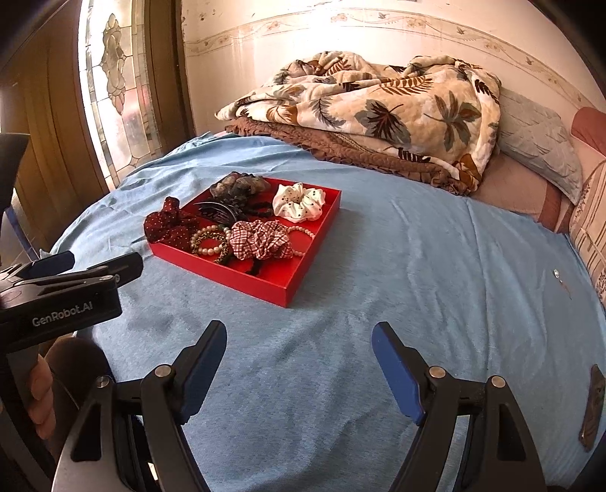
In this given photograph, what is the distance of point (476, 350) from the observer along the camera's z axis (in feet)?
0.65

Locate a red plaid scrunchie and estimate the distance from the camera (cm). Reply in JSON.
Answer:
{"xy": [261, 239], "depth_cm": 28.9}

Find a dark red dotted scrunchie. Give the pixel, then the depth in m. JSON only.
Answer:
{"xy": [169, 225], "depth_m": 0.304}

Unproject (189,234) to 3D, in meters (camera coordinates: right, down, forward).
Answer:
(-0.169, -0.042, 0.332)

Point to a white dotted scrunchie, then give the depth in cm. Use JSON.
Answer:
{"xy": [299, 202], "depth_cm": 38.6}

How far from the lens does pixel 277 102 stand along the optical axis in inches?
24.49

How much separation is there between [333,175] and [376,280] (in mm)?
319

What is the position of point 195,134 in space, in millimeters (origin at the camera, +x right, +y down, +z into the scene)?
(-586, -724, 1090)

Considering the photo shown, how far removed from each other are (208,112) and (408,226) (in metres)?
1.20

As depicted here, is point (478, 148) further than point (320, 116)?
No

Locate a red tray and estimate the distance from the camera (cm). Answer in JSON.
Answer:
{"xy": [257, 282], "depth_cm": 24.5}

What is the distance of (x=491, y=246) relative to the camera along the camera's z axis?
328mm

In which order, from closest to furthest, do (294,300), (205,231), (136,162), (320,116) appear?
(294,300) → (205,231) → (320,116) → (136,162)

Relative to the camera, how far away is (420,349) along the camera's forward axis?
0.21m

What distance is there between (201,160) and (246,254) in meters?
0.50

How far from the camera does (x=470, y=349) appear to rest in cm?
20.1

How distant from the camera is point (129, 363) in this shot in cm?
19.2

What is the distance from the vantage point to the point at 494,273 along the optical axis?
28.3 cm

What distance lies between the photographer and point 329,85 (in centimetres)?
51.6

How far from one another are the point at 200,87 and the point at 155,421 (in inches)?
55.12

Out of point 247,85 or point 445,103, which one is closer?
point 445,103

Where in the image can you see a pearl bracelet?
(206, 240)
